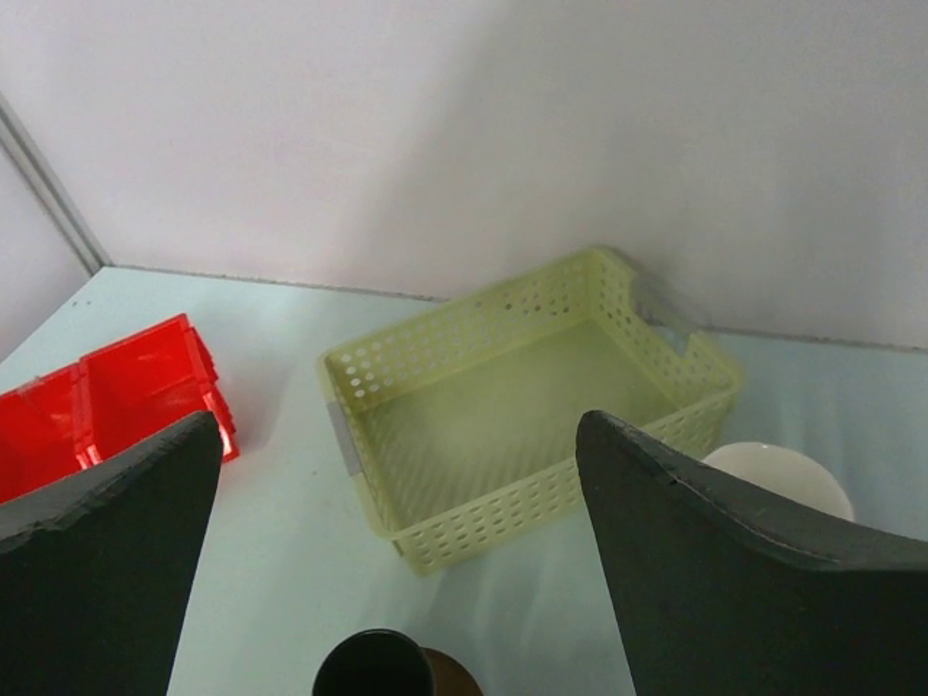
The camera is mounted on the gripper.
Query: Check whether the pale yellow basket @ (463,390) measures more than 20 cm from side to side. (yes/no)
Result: yes
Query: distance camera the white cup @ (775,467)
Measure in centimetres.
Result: about 37.2 cm
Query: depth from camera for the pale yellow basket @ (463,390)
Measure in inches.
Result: about 23.9 in
